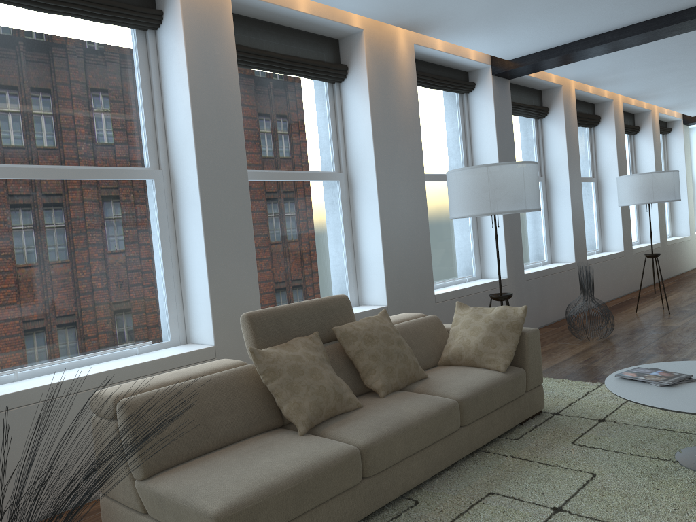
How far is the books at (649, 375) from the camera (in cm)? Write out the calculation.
Opposite edges: (616, 374), (692, 377)
Physical size ~ 40.4 cm
Apparent size = sqrt((692 - 616)**2 + (377 - 374)**2) = 76 px
Focal length ~ 600 px
Distance from the camera = focal length * physical size / apparent size = 600 * 40.4 / 76 = 318.9 cm
